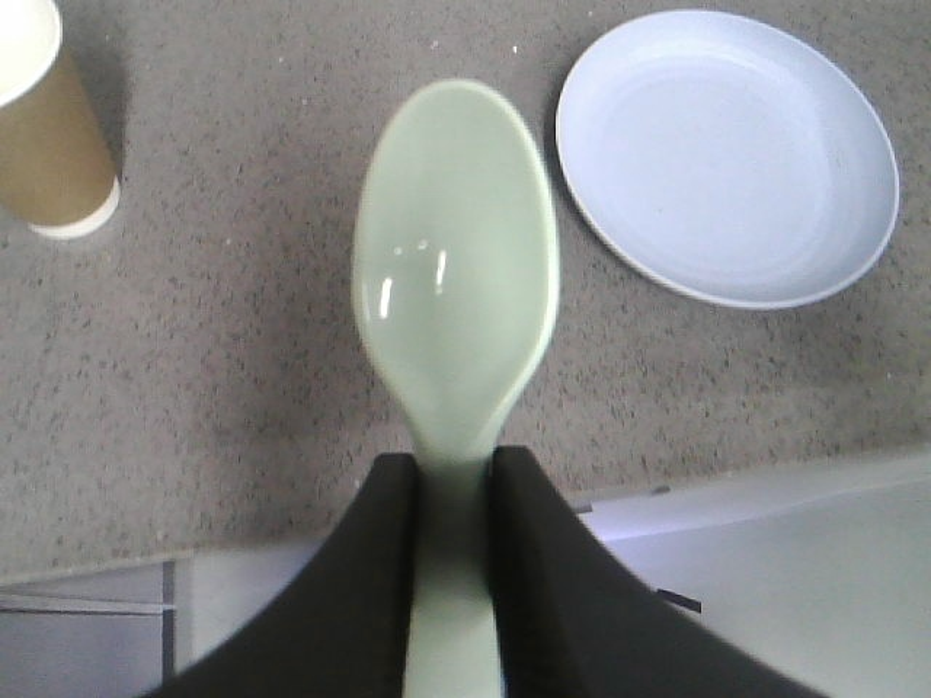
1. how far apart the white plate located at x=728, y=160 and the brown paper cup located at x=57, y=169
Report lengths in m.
0.397 m.
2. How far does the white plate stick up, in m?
0.023 m.
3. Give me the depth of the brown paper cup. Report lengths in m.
0.365 m.
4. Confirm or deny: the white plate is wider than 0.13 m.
Yes.
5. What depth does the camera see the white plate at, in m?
0.475 m.
